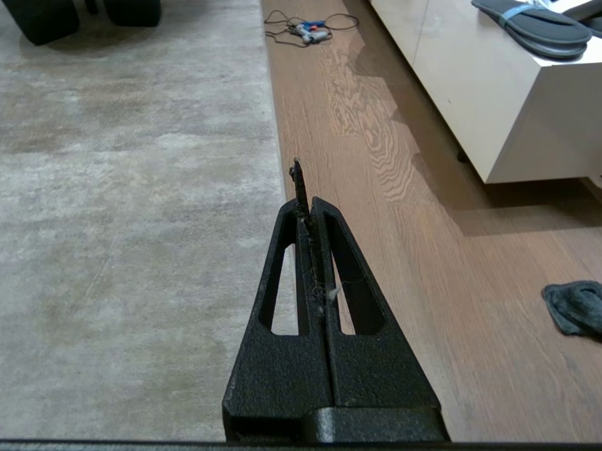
The spot at (595, 399) — depth?
Roughly 759 mm from the viewpoint.
For the spot at (57, 288) and the spot at (211, 398), how much farther from the camera is the first?
That's about 145 mm.
Estimate the distance from the camera to the cloth at pixel (587, 312).
The cloth at pixel (587, 312) sits about 819 mm away.
Need depth of the spot at (491, 139) from the camera.
About 947 mm.
